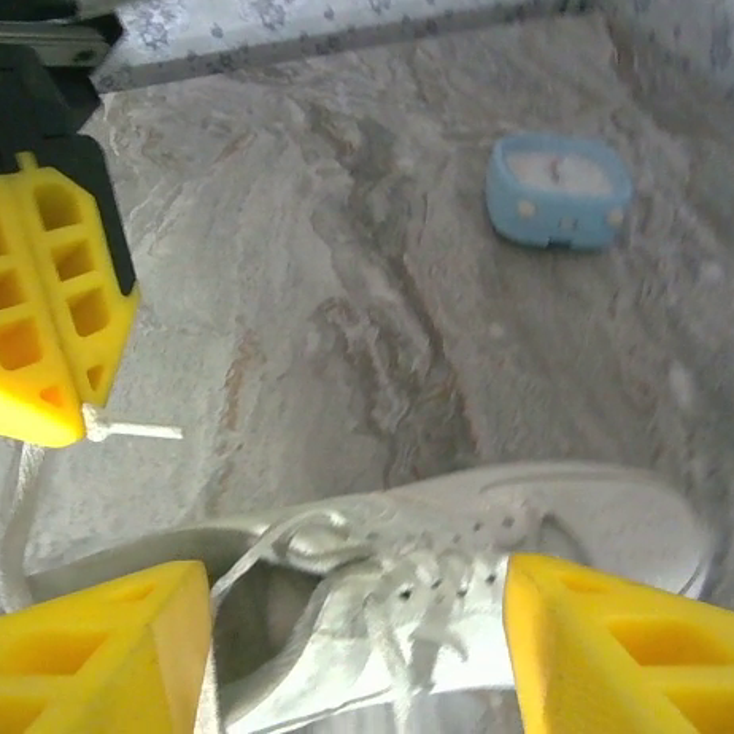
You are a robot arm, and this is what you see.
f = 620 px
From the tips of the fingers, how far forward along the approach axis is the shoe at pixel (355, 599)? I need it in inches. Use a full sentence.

The shoe at pixel (355, 599) lies ahead of the gripper tips, along the gripper axis, by 3 in.

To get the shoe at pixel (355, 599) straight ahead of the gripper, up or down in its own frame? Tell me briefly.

The gripper should go down.

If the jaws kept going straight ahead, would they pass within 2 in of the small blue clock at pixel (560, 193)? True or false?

False.

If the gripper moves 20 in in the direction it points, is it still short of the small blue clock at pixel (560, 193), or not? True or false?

False.

